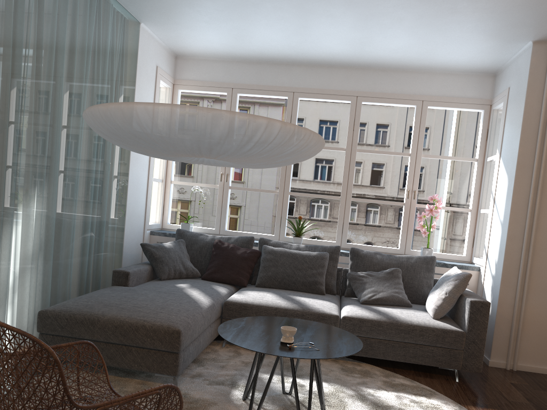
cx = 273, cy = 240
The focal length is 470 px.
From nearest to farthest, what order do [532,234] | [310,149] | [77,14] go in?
[310,149] < [77,14] < [532,234]

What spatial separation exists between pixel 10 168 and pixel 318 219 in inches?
2283

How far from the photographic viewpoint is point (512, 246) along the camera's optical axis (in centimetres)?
406

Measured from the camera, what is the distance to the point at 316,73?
5140mm

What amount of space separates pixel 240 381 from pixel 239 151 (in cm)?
158

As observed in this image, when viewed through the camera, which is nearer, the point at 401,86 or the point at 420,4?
the point at 420,4

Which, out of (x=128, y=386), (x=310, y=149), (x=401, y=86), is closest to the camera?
(x=310, y=149)

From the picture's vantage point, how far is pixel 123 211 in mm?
4487

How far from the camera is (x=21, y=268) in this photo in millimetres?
3113

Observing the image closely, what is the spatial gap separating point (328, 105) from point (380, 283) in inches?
2304

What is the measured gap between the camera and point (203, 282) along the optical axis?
14.3 feet

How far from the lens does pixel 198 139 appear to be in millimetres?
2388

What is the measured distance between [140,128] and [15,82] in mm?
1091

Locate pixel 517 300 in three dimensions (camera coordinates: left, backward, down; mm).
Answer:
(-2094, -4047, 517)

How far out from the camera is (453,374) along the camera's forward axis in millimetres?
3820

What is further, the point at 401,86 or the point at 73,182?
the point at 401,86

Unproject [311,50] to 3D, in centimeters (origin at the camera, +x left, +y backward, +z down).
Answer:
(-38, -472, -190)

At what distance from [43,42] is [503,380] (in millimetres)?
4185

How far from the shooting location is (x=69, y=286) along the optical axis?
3699 mm

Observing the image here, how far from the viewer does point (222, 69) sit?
17.3ft

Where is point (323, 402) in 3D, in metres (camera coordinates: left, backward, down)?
(-0.30, -2.80, 0.96)

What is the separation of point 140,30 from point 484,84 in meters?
3.49

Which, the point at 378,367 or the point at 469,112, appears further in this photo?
the point at 469,112
